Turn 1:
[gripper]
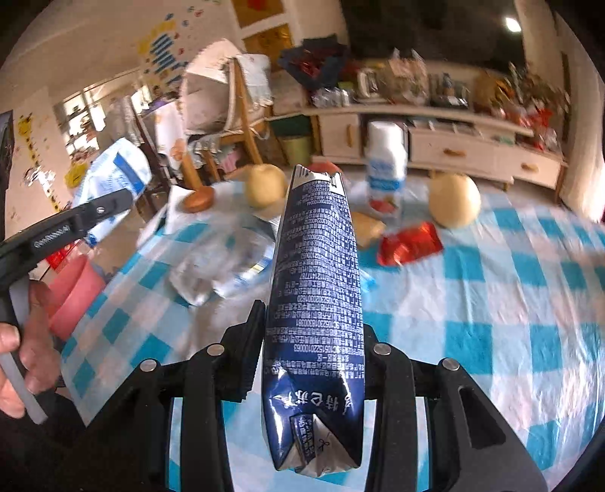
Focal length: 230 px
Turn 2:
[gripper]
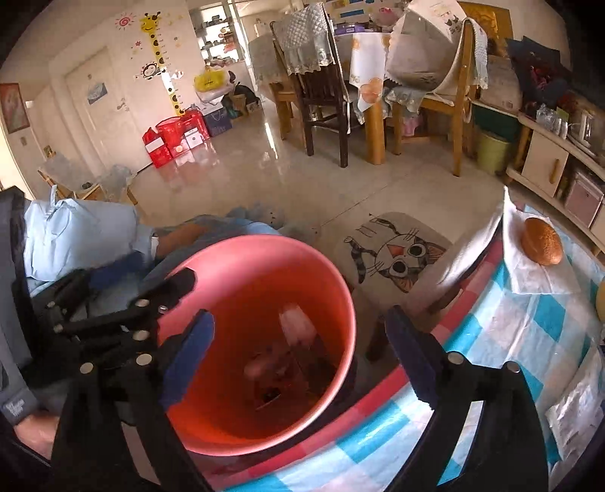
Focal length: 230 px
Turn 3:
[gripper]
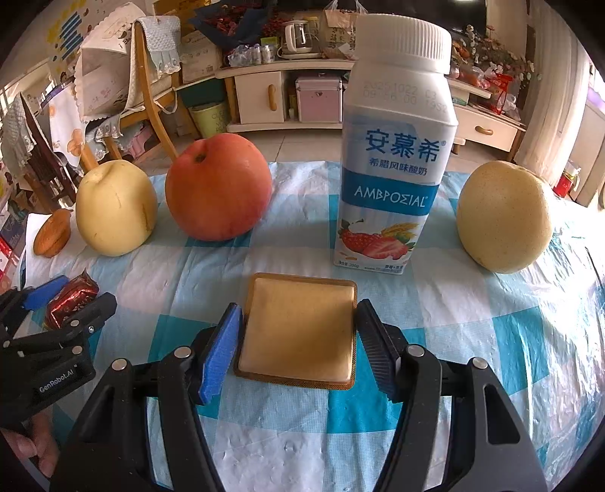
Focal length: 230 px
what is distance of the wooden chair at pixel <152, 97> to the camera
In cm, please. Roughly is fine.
roughly 78 cm
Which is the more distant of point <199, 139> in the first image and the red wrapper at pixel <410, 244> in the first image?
point <199, 139> in the first image
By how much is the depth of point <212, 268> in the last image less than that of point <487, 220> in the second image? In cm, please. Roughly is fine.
7 cm
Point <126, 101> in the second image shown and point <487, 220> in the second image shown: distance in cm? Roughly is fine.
roughly 332 cm
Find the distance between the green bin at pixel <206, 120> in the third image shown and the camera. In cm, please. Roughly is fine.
roughly 111 cm
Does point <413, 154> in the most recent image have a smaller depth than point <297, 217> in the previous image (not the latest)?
yes
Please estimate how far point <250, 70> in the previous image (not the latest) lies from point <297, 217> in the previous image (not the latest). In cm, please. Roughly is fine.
roughly 309 cm
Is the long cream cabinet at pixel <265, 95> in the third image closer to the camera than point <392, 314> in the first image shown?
no
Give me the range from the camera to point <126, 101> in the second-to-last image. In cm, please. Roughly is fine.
roughly 180 cm
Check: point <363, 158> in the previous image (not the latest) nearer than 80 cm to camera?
no
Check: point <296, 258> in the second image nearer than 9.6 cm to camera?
no
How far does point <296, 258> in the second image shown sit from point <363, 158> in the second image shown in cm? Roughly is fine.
roughly 128 cm
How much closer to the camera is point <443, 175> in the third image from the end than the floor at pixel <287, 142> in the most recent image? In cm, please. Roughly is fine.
87 cm
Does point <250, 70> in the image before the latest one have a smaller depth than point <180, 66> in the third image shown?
no
